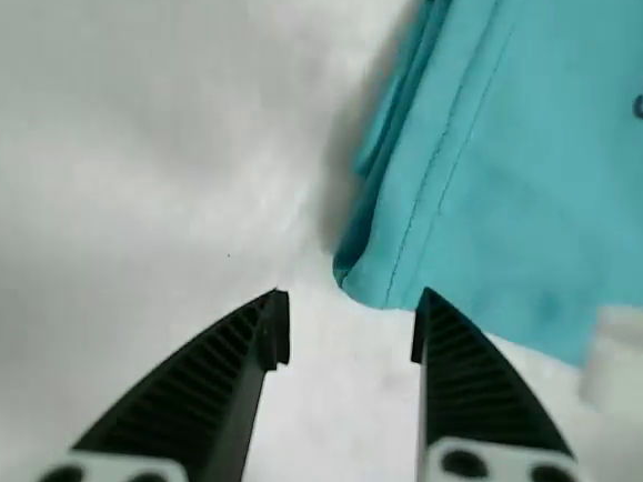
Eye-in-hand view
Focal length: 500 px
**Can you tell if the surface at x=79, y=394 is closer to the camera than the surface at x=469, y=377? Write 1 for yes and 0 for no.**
0

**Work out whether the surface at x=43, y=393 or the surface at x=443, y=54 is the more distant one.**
surface at x=43, y=393

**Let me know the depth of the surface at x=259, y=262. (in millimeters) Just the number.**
144

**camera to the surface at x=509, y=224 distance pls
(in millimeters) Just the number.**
146

